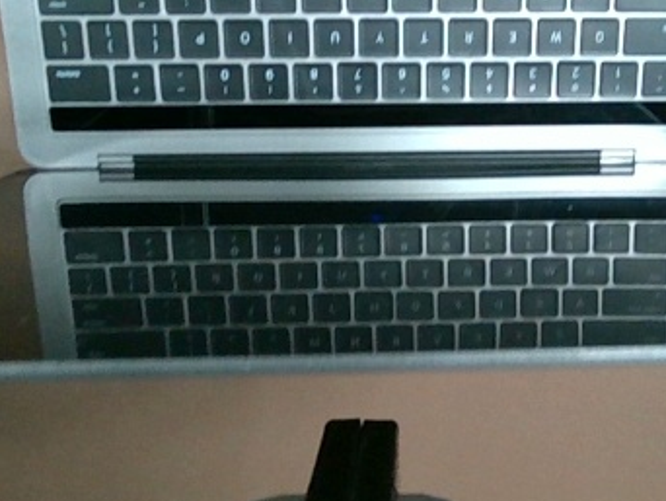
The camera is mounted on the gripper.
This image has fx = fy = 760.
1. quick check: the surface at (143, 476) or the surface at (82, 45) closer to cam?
The surface at (82, 45), by the look of it.
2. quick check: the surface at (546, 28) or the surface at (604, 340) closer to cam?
The surface at (604, 340), by the look of it.
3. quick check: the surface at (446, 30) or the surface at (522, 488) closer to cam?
The surface at (446, 30), by the look of it.
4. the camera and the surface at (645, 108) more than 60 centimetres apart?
nope
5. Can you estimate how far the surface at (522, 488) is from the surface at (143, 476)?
About 19.1 centimetres.
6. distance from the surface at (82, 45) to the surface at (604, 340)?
About 25.3 centimetres, straight-line.
